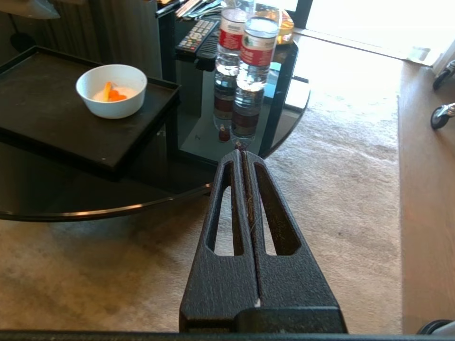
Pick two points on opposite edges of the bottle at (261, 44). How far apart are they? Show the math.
True size ≈ 6.3 cm
Endpoints: (242, 41), (275, 47)
Apparent size = √((275 - 242)² + (47 - 41)²) = 34 px
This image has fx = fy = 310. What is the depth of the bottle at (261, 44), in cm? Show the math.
Depth = focal length · true size / apparent size = 310 · 6.3 / 34 = 57.4 cm
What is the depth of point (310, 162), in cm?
113.4
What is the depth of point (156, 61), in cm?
70.2
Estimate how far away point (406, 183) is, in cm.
110.1
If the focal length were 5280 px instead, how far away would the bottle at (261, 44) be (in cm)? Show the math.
Depth = focal length · true size / apparent size = 5280 · 6.3 / 34 = 978.4 cm
